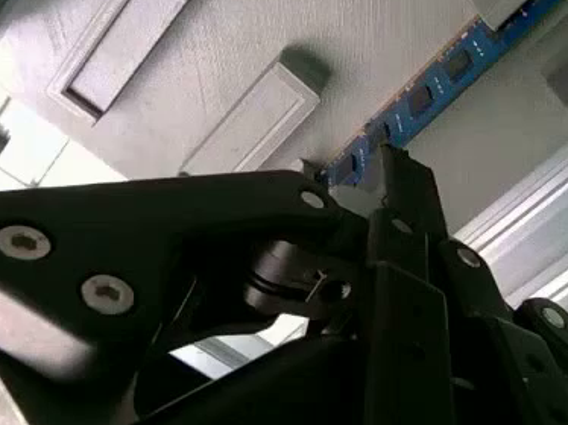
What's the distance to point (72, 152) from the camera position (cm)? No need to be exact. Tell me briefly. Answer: Roughly 23cm from the viewpoint.
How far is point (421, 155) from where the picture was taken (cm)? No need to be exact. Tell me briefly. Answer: Depth: 21cm.
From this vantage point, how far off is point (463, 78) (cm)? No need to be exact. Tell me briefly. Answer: The depth is 17cm.
